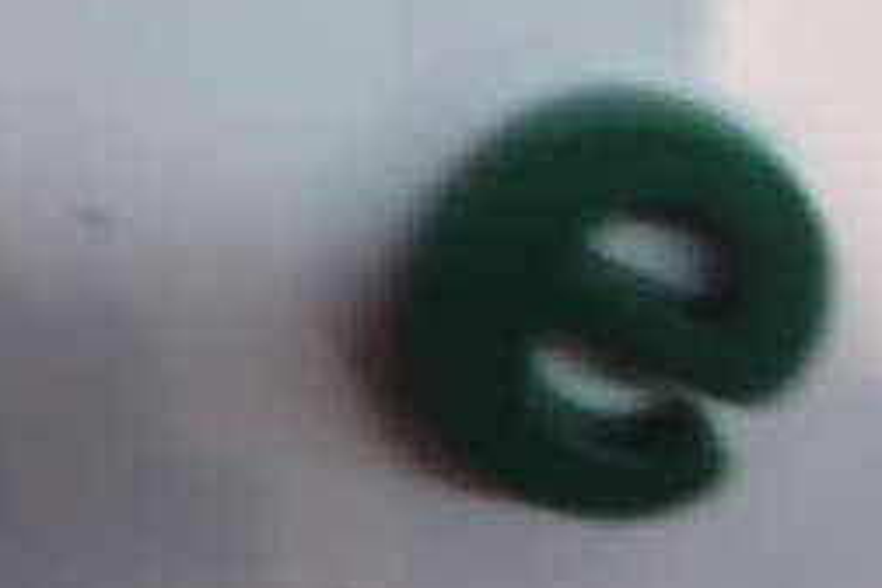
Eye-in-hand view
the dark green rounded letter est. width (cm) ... 1.9
